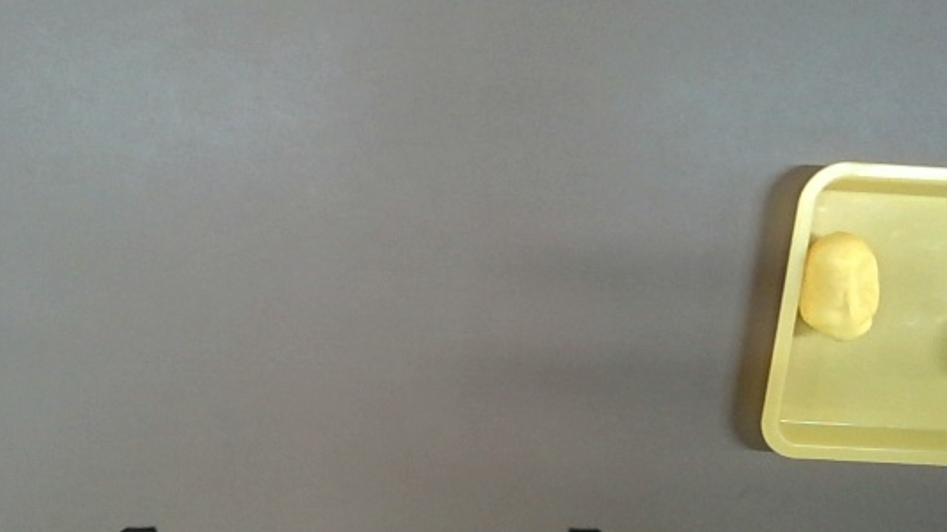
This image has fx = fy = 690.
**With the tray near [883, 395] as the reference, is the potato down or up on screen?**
up

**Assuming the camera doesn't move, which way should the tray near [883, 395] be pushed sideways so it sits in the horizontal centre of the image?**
left

